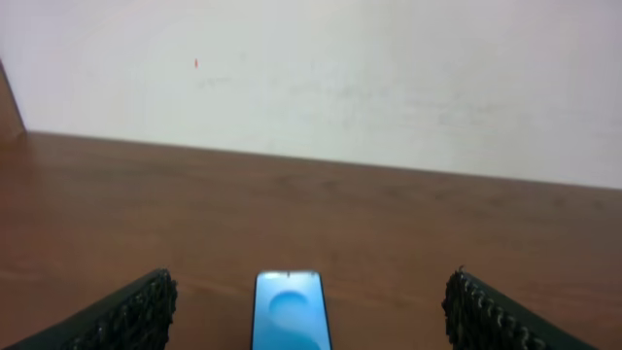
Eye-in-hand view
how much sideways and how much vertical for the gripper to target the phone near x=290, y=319 left: 2.3 centimeters, down: 19.8 centimeters
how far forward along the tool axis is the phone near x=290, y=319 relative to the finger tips approx. 15.1 centimeters
